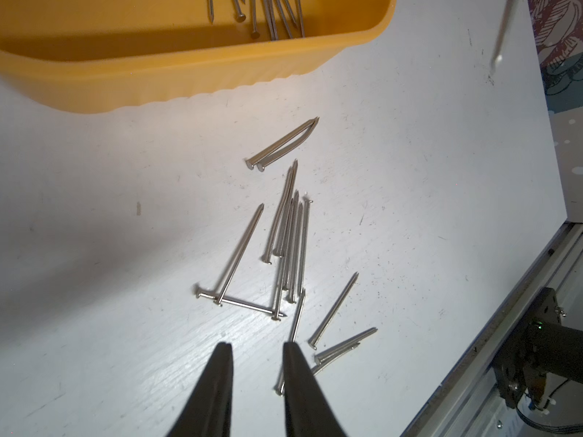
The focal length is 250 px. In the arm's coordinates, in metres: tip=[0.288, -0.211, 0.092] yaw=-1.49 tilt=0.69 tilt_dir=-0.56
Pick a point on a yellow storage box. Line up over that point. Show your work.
Yellow storage box: at (149, 40)
Where the gripper would land: (210, 302)
Offset right in the image ≈ -0.041 m
Offset up in the image ≈ 0.157 m
Image right, in the arm's axes = (cos(yaw), sin(yaw)) = (cos(-1.49), sin(-1.49)) = (0.081, -0.997)
Image up, in the arm's axes = (-sin(yaw), cos(yaw)) = (0.997, 0.081)
Move = offset right × image right + offset up × image up = -0.041 × (0.081, -0.997) + 0.157 × (0.997, 0.081) = (0.153, 0.054) m
Target = tip + move = (0.288, -0.211) + (0.153, 0.054) = (0.441, -0.157) m
Distance to move = √(0.153² + 0.054²) = 0.162 m
Lined up before moving (within 0.02 m)? 0.162 ≥ 0.02, so no
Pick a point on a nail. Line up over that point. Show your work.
Nail: at (314, 339)
Where the gripper would land: (210, 302)
Offset right in the image ≈ 0.087 m
Offset up in the image ≈ -0.038 m
Image right, in the arm's axes = (cos(yaw), sin(yaw)) = (cos(-1.49), sin(-1.49)) = (0.081, -0.997)
Image up, in the arm's axes = (-sin(yaw), cos(yaw)) = (0.997, 0.081)
Move = offset right × image right + offset up × image up = 0.087 × (0.081, -0.997) + (-0.038) × (0.997, 0.081) = (-0.031, -0.090) m
Target = tip + move = (0.288, -0.211) + (-0.031, -0.090) = (0.257, -0.301) m
Distance to move = √((-0.031)² + (-0.090)²) = 0.095 m
Lined up before moving (within 0.02 m)? 0.095 ≥ 0.02, so no
